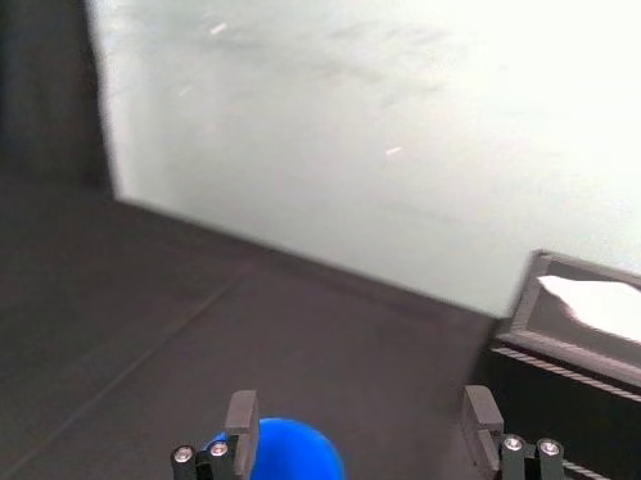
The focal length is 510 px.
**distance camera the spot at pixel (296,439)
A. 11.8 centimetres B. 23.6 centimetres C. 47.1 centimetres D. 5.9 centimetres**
B

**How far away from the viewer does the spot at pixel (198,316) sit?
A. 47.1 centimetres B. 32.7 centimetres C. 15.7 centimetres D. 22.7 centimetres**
A

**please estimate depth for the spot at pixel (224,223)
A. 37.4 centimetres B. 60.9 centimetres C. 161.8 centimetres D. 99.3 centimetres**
D

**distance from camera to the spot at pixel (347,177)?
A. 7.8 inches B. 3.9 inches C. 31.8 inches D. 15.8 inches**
C

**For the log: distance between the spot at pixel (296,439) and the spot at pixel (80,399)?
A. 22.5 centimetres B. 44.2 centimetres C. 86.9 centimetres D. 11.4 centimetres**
A

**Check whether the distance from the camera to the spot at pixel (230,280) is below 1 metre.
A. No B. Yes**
B

